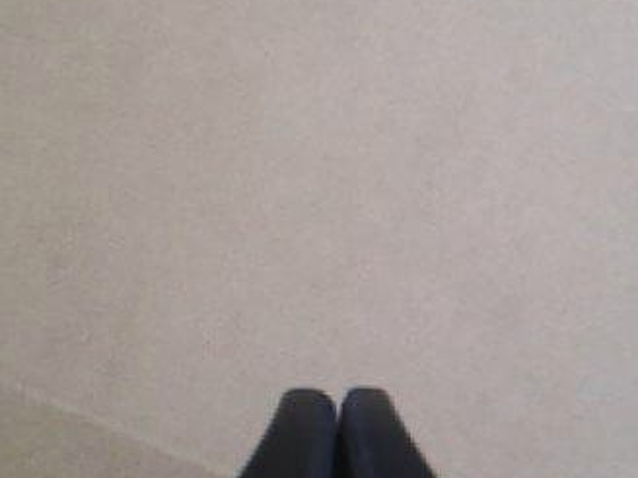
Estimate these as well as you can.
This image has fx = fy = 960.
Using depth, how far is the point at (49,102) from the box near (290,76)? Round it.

Somewhere around 8 cm.

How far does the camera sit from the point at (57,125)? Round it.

It's 32 cm away.

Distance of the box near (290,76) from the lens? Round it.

Around 33 cm.

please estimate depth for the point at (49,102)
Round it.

It's 32 cm away.

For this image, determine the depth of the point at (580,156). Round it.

Around 33 cm.

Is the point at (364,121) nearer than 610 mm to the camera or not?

Yep

